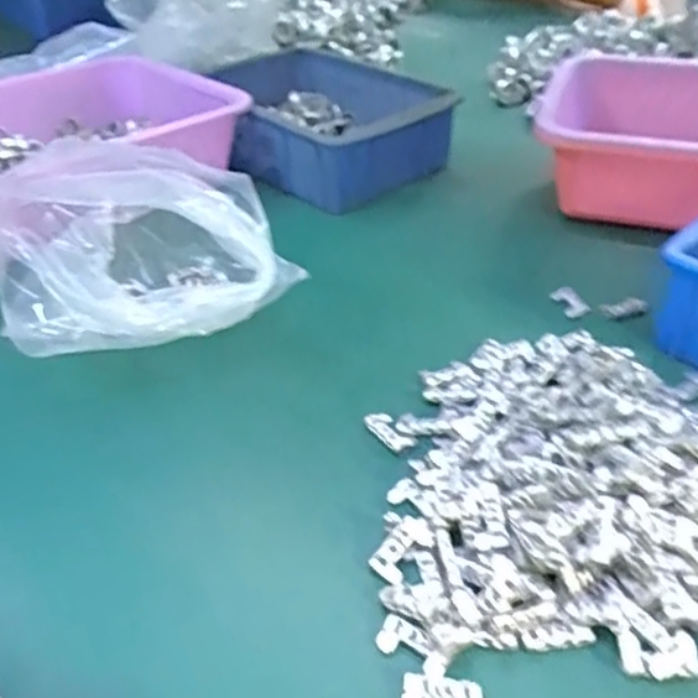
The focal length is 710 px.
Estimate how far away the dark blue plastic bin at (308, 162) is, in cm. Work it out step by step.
Opposite edges: (210, 74), (450, 146)
Actual span ≈ 25.4 cm
Span in the image = √((450 − 210)² + (146 − 74)²) = 251 px
Distance = focal length × actual span ÷ span in the image = 710 × 25.4 ÷ 251 = 71.8 cm
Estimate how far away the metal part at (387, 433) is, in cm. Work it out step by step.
Opposite edges: (368, 414), (407, 448)
Actual span ≈ 2.9 cm
Span in the image = √((407 − 368)² + (448 − 414)²) = 52 px
Distance = focal length × actual span ÷ span in the image = 710 × 2.9 ÷ 52 = 39.6 cm
